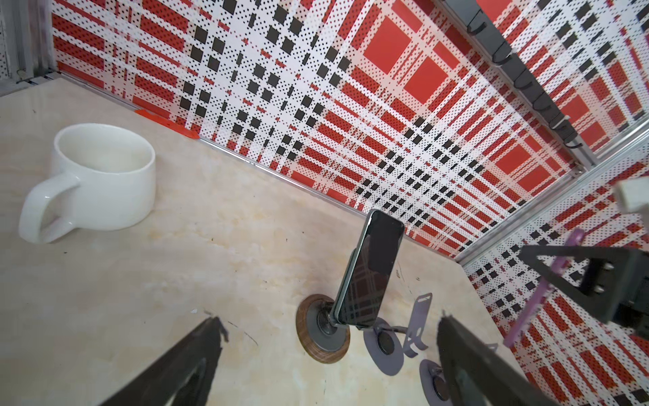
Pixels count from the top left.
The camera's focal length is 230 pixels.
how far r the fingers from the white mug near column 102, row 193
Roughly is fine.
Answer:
11 inches
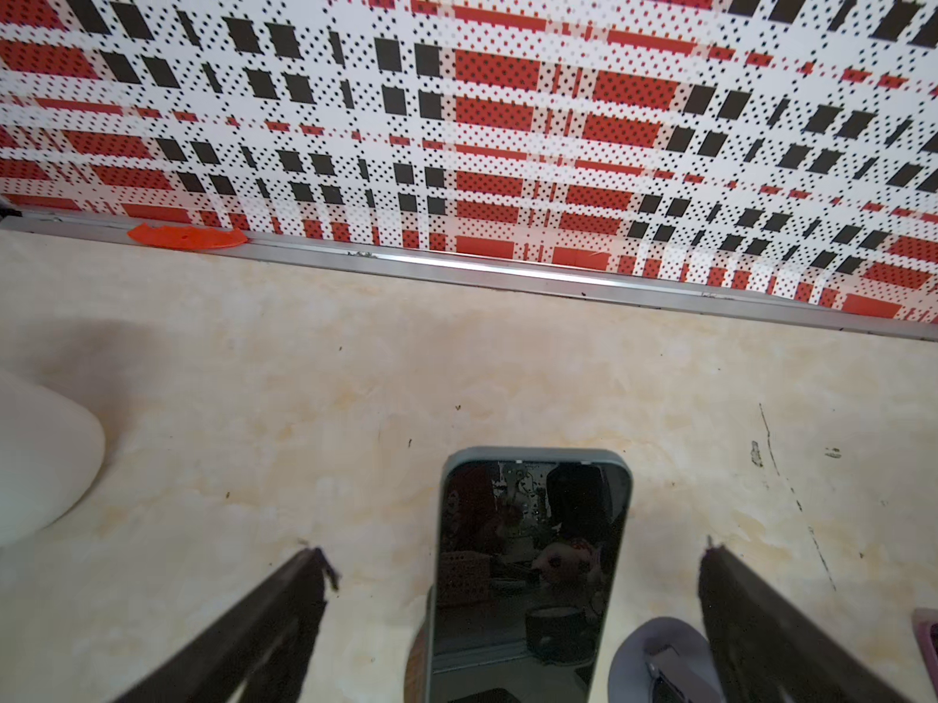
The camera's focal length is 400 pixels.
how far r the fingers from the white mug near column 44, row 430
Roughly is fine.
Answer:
13 inches
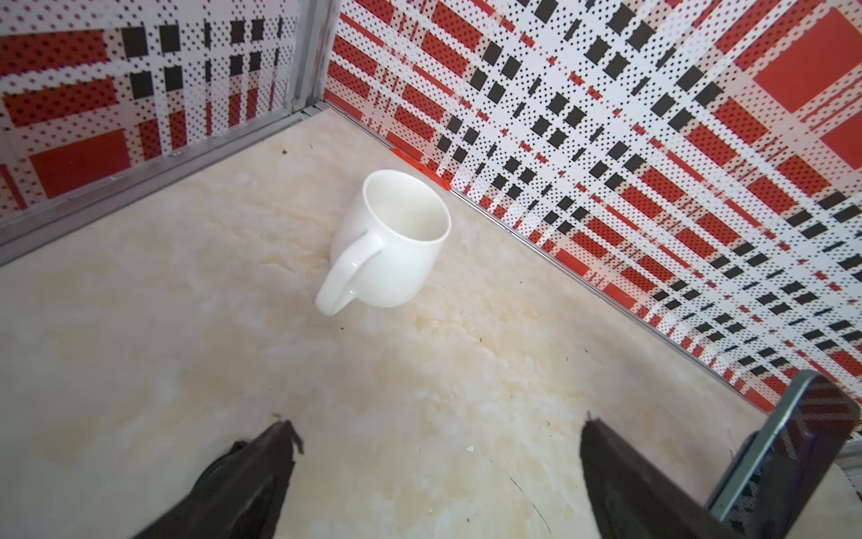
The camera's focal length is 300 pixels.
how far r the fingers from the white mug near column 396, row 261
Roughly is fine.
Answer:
6 inches
